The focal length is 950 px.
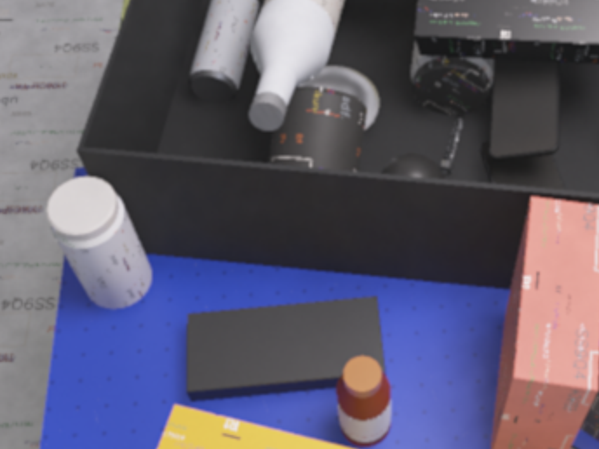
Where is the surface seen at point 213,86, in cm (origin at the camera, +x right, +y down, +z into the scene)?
(-9.1, -14.7, 102.4)

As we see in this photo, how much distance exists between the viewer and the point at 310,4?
3.006ft

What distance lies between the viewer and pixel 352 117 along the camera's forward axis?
35.54 inches

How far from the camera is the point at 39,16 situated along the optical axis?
1996mm

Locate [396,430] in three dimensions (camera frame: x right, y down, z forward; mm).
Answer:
(86, 183, 842)

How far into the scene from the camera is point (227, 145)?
102.2 centimetres

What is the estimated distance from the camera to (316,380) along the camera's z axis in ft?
2.786

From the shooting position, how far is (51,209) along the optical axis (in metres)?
0.828

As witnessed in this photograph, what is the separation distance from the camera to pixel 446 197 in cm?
78.9

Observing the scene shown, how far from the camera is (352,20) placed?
1.104 m

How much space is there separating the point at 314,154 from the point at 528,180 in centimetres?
23.1

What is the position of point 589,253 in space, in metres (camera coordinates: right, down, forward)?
(0.216, 0.021, 0.697)

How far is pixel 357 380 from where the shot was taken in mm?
752
